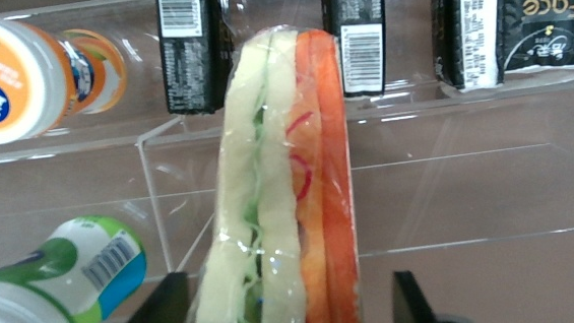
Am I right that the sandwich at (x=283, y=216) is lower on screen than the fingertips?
no

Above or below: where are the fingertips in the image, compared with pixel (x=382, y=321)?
above

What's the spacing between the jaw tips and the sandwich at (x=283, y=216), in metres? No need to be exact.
0.04 metres

